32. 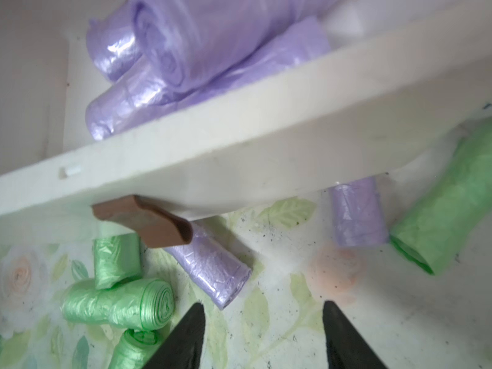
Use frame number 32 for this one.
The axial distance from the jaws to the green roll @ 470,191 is 0.056 meters.
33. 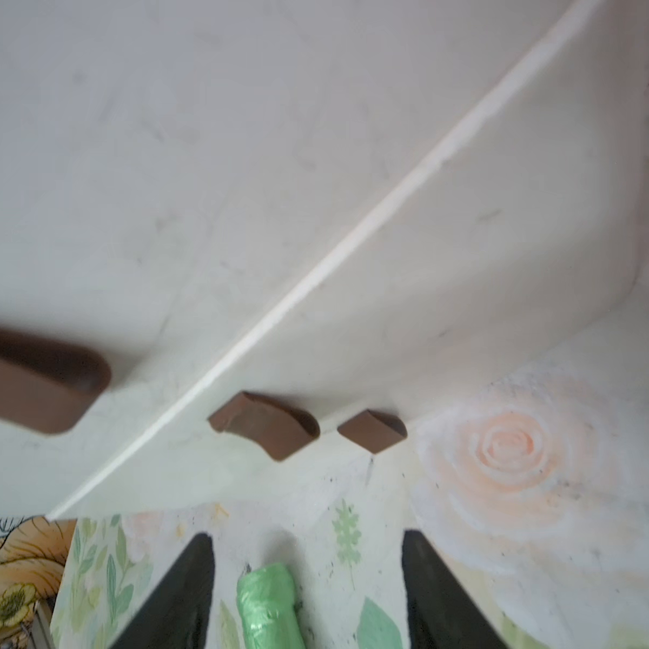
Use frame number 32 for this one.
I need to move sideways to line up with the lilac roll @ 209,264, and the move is 0.044 meters to the left.
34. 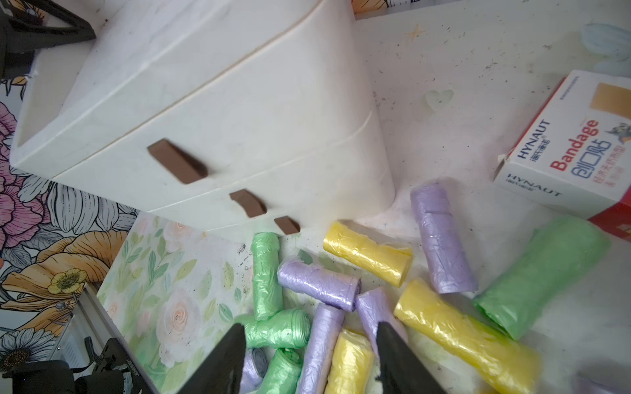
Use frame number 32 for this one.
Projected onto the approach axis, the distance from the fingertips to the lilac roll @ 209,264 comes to 0.063 meters.
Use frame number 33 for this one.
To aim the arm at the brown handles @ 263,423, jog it 0.015 meters to the left and 0.010 meters up.
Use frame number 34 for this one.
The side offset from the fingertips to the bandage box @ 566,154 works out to 0.218 meters to the right.
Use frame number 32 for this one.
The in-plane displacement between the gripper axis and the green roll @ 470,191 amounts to 0.131 meters to the right and 0.030 meters up.
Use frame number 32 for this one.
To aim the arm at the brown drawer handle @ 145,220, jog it 0.046 meters to the left and 0.043 meters up.
